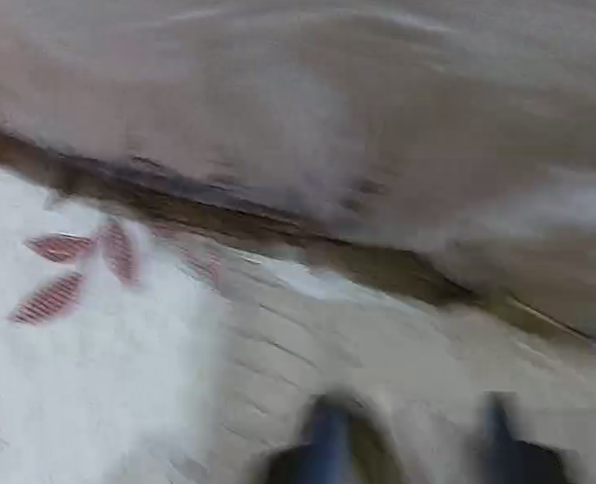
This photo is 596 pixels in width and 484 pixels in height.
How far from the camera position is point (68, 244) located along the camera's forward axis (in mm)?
214

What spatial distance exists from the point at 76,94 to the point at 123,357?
0.10 metres

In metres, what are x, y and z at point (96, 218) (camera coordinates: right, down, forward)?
(-0.088, -0.012, 0.224)

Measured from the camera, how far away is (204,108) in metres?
0.18

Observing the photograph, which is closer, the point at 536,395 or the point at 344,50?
the point at 344,50

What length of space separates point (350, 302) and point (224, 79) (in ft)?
0.37

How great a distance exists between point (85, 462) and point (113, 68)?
0.437ft

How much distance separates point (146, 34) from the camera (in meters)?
0.17

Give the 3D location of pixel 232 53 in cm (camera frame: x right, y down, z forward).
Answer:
(-2.4, -6.3, 17.4)

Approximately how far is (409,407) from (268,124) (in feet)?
0.42

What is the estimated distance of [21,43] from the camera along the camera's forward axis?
0.17 meters

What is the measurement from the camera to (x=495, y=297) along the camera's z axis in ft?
0.90

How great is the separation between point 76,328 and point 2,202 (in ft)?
0.23

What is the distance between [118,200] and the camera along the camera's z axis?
23.1cm

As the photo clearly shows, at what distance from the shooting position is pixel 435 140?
0.646 ft

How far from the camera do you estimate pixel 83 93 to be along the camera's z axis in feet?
0.61

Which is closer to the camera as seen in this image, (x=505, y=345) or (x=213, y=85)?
(x=213, y=85)

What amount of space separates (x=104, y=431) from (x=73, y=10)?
144 millimetres

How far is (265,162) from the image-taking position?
0.20 m

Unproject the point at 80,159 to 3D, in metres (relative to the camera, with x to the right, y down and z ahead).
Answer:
(-0.096, -0.037, 0.220)

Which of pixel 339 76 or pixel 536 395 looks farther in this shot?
pixel 536 395
